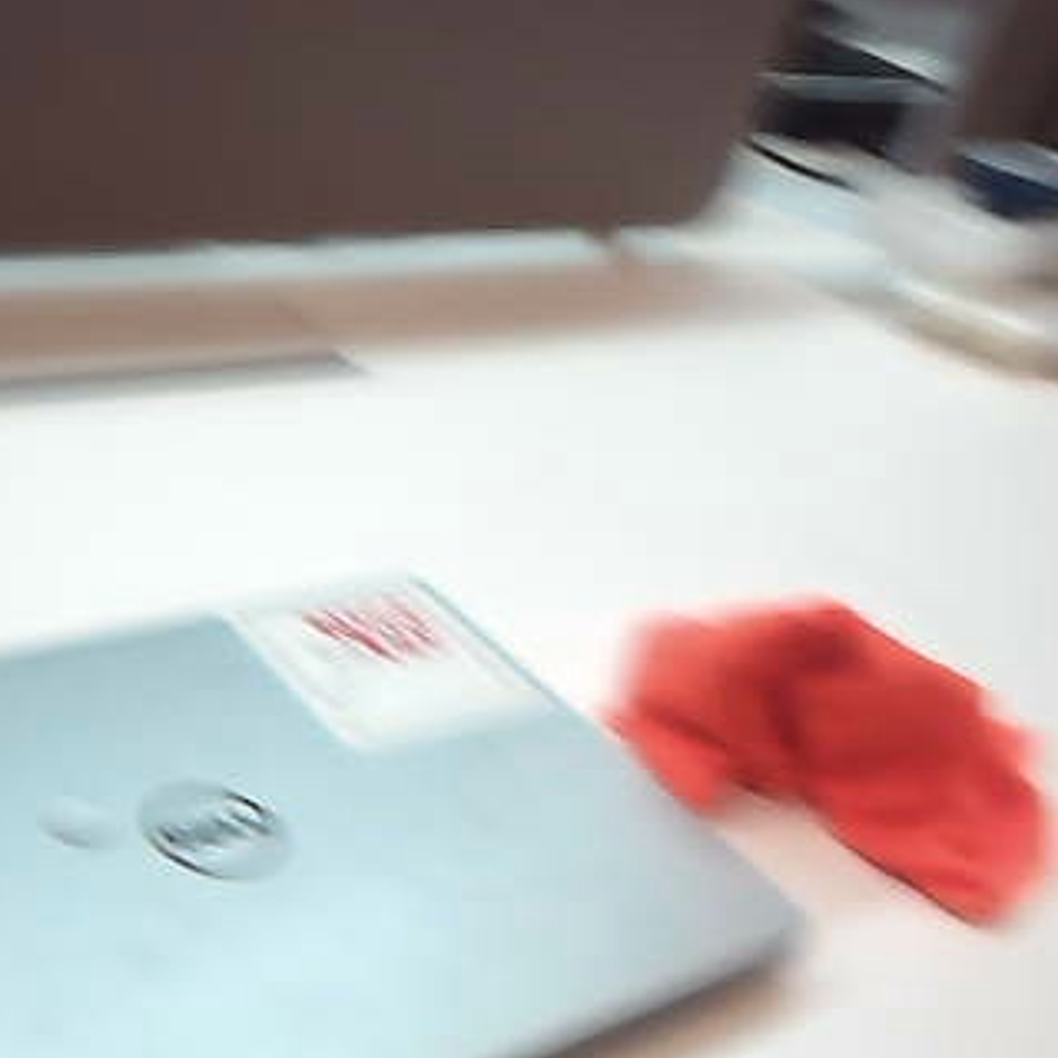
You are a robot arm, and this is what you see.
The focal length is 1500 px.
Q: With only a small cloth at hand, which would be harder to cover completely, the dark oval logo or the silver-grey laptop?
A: the silver-grey laptop
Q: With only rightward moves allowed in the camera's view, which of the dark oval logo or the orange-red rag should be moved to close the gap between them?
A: the dark oval logo
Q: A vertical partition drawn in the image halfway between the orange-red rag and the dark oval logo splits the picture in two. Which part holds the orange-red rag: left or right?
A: right
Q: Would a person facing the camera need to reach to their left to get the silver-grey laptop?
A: no
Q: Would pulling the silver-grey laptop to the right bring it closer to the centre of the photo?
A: yes
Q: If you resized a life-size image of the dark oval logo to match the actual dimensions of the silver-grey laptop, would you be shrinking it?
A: no
